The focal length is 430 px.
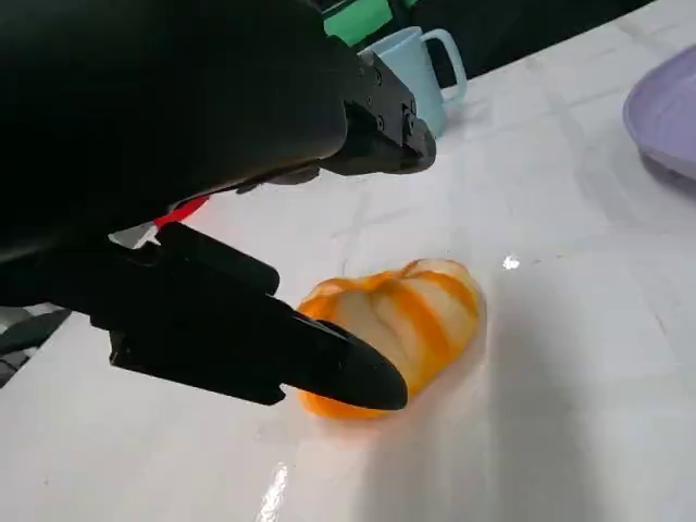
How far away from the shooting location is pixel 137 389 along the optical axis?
32.0 centimetres

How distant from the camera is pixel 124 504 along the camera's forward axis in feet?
0.759

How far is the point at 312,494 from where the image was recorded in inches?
7.22

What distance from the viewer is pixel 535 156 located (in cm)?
31.4

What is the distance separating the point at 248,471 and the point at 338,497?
0.056 m

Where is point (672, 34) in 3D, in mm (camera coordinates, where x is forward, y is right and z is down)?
(363, 273, -197)

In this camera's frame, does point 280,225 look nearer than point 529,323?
No

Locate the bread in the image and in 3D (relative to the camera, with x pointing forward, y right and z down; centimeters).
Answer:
(408, 320), at (19.4, 2.5, 2.6)

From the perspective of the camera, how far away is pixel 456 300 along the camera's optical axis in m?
0.204

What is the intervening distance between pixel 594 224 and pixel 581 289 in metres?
0.051

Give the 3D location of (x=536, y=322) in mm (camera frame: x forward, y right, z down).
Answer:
(199, 85, 28)

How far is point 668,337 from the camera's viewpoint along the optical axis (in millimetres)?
164

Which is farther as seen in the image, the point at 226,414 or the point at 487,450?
the point at 226,414

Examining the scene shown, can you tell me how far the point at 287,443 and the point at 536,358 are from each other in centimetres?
12.5

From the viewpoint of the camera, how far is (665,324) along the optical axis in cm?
16.8

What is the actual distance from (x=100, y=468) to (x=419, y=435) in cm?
21.3

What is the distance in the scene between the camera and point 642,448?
14.0 cm

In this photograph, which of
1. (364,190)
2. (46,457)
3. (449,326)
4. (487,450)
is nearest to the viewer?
(487,450)
